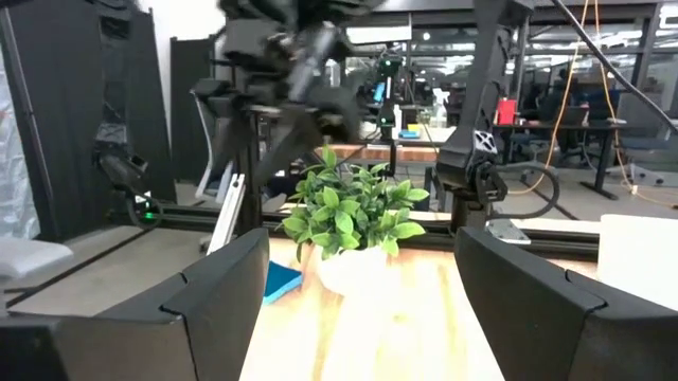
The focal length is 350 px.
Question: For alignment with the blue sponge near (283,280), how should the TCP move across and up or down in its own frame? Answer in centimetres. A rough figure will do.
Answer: 8 to the left, 20 down

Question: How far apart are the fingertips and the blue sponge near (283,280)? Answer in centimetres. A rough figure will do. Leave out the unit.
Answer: 33

